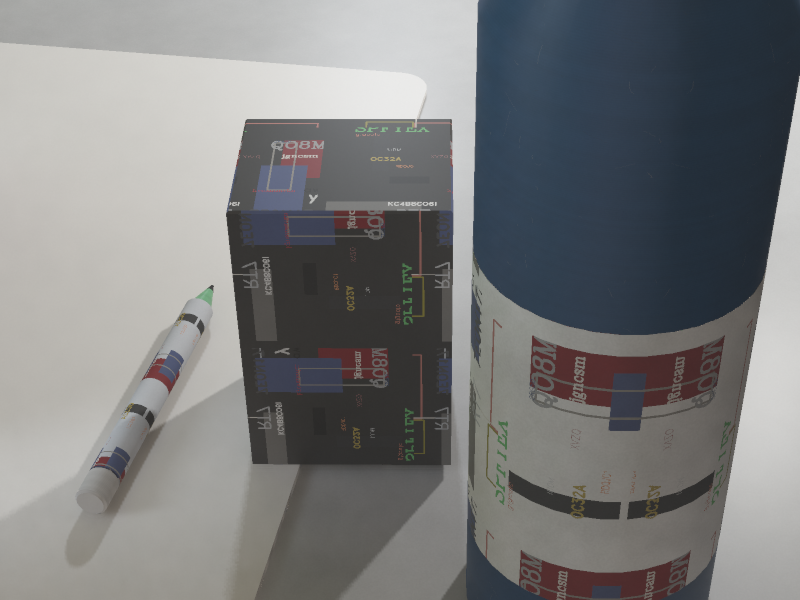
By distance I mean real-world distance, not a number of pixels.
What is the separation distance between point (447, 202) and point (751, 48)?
168 millimetres

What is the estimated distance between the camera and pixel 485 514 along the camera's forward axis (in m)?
0.48

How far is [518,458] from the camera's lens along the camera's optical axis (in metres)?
0.45

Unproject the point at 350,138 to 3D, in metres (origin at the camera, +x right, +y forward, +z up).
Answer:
(-0.019, 0.541, 0.061)

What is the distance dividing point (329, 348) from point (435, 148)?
85 mm

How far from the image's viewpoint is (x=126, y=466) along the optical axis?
568 mm

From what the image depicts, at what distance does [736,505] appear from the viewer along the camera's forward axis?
1.839ft

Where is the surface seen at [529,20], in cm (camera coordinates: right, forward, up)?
(3.3, 36.4, 7.1)

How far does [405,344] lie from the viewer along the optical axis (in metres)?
0.54

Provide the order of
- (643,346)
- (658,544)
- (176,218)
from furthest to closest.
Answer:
(176,218), (658,544), (643,346)

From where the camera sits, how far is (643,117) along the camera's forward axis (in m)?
0.36

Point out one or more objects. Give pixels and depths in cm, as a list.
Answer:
- box (345, 289): 52.3 cm

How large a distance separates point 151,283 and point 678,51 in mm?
378

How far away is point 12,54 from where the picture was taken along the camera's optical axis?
0.86m

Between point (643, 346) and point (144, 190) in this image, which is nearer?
point (643, 346)

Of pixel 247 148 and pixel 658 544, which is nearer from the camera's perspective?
pixel 658 544

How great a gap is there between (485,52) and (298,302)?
0.17m

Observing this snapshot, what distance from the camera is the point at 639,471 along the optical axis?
0.43 m
